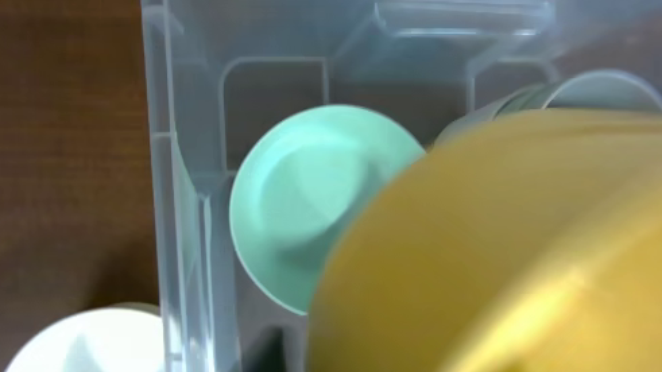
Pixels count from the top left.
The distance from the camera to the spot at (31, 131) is 10.5 inches.
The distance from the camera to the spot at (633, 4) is 8.8 inches.
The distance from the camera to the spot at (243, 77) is 11.2 inches.
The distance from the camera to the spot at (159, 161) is 6.1 inches.
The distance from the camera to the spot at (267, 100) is 11.4 inches.
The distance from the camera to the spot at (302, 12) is 8.6 inches.
